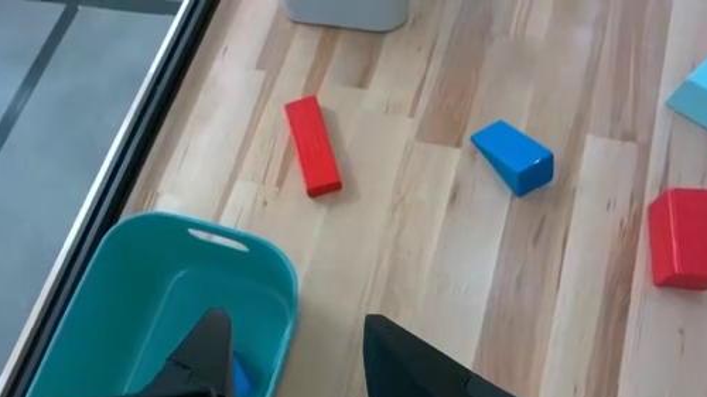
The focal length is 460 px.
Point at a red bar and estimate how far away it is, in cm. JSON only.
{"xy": [304, 110], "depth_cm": 39.9}
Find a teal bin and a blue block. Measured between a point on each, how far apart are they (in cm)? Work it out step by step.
Teal bin: at (178, 266), depth ≈ 37.5 cm
Blue block: at (521, 157), depth ≈ 33.8 cm
Offset across the image ≈ 27.5 cm
Depth offset = 37.5 - 33.8 = 3.7 cm
Straight-line distance = √(offset across the image² + depth offset²) = √(27.5² + 3.7²) = 27.7 cm
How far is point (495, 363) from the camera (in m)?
0.315
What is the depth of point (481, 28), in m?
0.407
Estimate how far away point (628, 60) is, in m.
0.368
